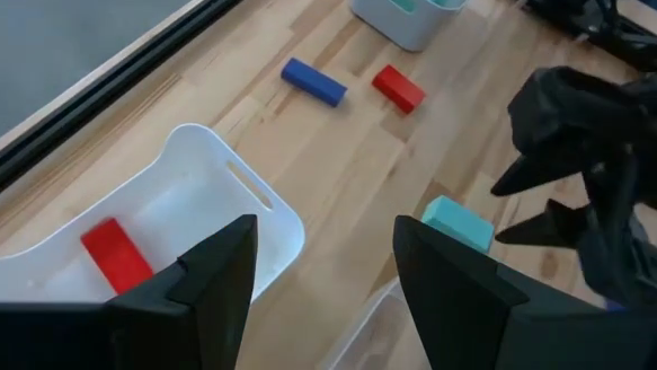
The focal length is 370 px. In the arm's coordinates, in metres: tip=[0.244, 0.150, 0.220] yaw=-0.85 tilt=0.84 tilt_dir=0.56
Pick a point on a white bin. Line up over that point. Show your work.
White bin: pixel (410, 26)
Spot straight below the gripper: (265, 316)
Error right in the picture ≈ 0.165 m
Error up in the picture ≈ 0.339 m
Picture right, in the arm's axes = (cos(yaw), sin(yaw)) = (cos(-0.85), sin(-0.85)) = (0.660, -0.751)
Picture up, in the arm's axes = (-sin(yaw), cos(yaw)) = (0.751, 0.660)
Move = error right × picture right + error up × picture up = 0.165 × (0.660, -0.751) + 0.339 × (0.751, 0.660) = (0.363, 0.100) m
New position = tip + move = (0.244, 0.150) + (0.363, 0.100) = (0.607, 0.250) m
Distance to move = √(0.363² + 0.100²) = 0.377 m
Lined up to begin with (within 0.02 m)? 0.377 ≥ 0.02, so no
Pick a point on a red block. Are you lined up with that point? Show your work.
Red block: pixel (112, 249)
Spot straight below the gripper: (265, 316)
Error right in the picture ≈ -0.127 m
Error up in the picture ≈ 0.045 m
Picture right, in the arm's axes = (cos(yaw), sin(yaw)) = (cos(-0.85), sin(-0.85)) = (0.660, -0.751)
Picture up, in the arm's axes = (-sin(yaw), cos(yaw)) = (0.751, 0.660)
Move = error right × picture right + error up × picture up = -0.127 × (0.660, -0.751) + 0.045 × (0.751, 0.660) = (-0.050, 0.125) m
New position = tip + move = (0.244, 0.150) + (-0.050, 0.125) = (0.194, 0.275) m
Distance to move = √((-0.050)² + 0.125²) = 0.135 m
Lined up (within 0.02 m)? 0.135 ≥ 0.02, so no
